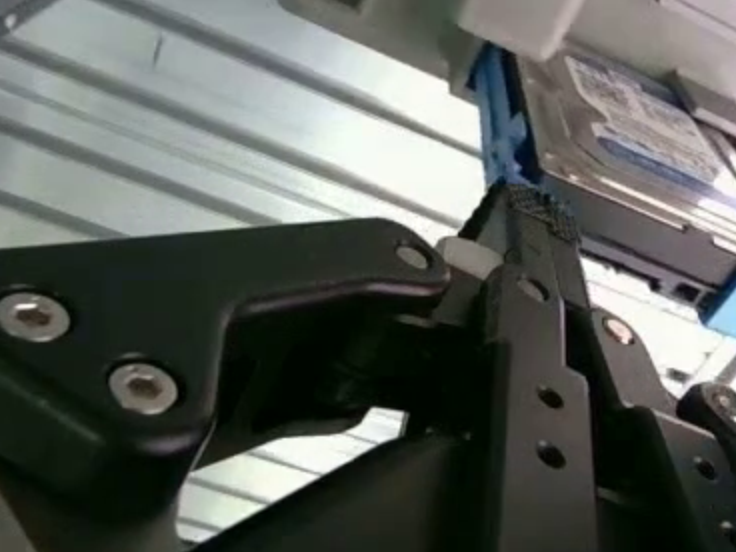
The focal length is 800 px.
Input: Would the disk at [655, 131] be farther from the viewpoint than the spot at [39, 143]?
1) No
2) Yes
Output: 1)
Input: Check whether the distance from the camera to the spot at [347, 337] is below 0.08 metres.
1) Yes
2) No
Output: 2)
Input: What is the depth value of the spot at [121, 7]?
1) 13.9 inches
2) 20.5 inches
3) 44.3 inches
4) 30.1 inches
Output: 1)
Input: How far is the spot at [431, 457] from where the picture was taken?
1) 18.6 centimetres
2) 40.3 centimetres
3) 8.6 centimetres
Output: 3)
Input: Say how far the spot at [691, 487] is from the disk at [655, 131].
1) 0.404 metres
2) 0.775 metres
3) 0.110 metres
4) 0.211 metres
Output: 4)
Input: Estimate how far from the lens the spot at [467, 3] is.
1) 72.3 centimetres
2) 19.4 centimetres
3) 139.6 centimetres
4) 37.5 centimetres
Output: 2)
